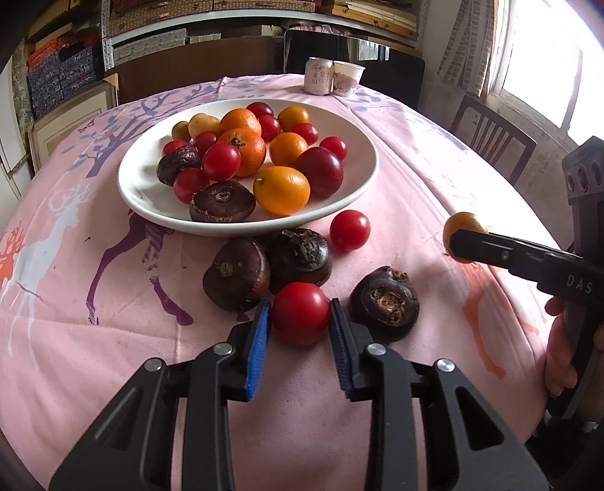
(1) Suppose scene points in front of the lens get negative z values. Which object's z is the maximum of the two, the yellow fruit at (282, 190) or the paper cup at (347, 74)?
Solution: the yellow fruit
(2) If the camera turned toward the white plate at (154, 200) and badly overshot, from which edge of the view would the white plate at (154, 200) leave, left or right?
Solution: right
